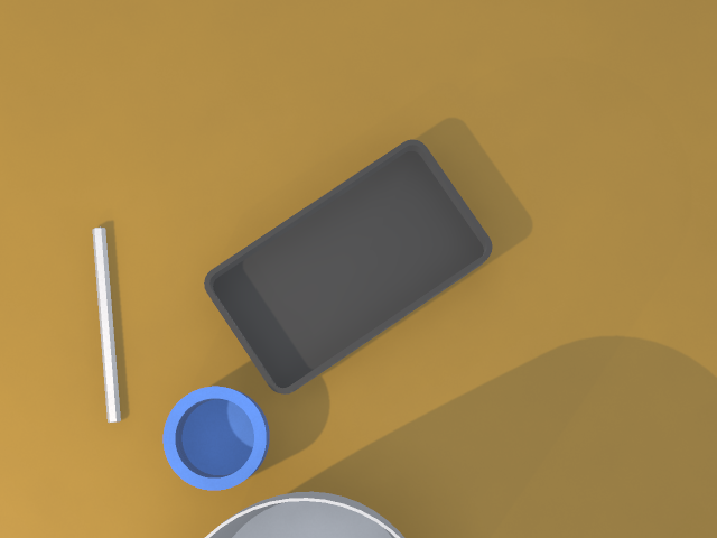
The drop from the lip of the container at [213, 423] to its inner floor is 0.7 inches.
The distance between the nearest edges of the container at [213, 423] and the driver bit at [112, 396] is 0.9 inches.
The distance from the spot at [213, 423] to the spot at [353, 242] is 3.9 inches.
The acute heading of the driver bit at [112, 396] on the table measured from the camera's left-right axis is 84°.
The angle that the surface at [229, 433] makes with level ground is 0°.
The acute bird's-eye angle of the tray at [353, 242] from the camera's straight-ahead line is 56°.
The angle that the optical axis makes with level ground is 83°.
